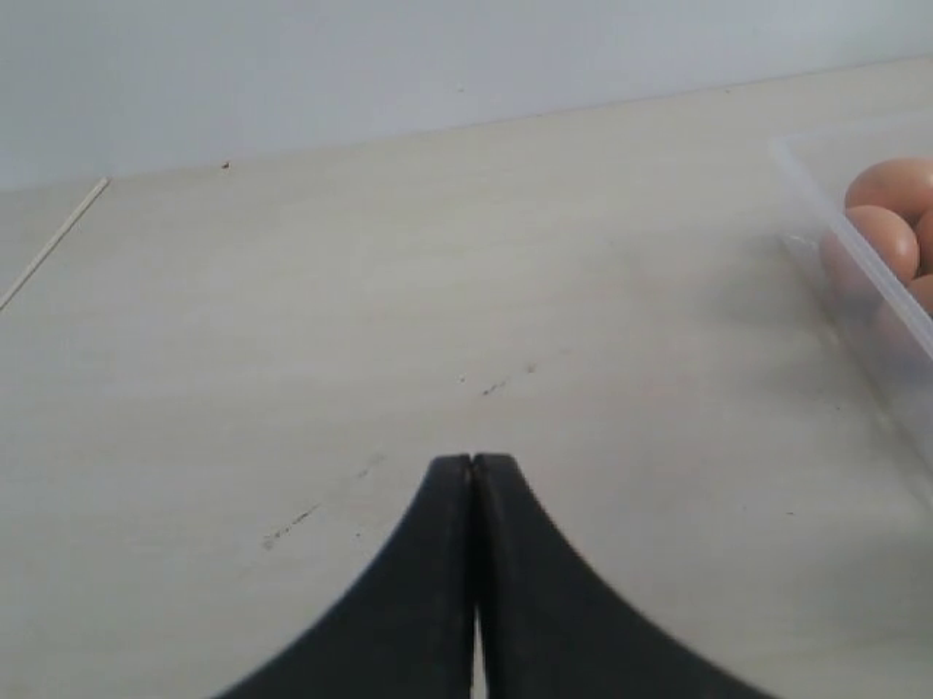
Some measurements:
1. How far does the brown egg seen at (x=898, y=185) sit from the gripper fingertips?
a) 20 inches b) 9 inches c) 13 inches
c
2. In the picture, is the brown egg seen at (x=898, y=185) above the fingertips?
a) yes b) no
a
